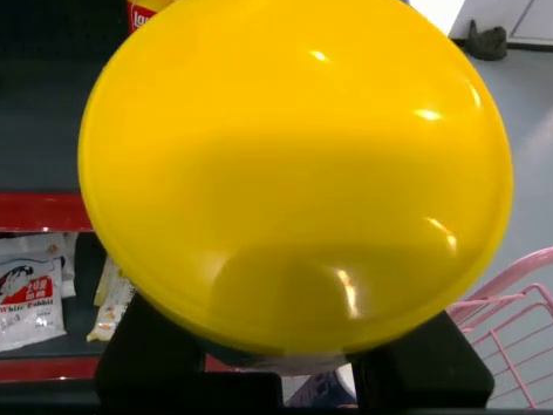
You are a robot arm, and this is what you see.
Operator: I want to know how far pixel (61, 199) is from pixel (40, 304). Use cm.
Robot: 41.3 centimeters.
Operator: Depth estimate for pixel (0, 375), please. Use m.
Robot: 0.624 meters.
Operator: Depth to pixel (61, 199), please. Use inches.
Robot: 13.9 inches.
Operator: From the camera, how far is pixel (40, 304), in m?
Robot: 0.652 meters.
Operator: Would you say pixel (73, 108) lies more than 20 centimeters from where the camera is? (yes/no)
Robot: Yes.
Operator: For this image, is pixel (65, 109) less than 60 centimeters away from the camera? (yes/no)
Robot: Yes.
